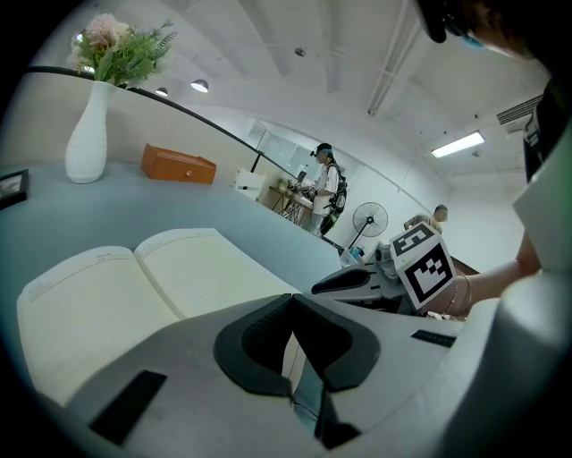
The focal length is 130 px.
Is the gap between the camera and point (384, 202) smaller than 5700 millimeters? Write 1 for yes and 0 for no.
1
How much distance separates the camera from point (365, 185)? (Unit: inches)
Close to 114.4 inches.
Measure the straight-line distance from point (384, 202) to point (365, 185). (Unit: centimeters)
Just about 63.8 centimeters.
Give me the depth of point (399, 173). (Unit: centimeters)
Its depth is about 253.3 centimeters.
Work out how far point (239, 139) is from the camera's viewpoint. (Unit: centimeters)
Depth: 76.2 centimeters.
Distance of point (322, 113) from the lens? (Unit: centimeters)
Somewhere near 264.1 centimeters.
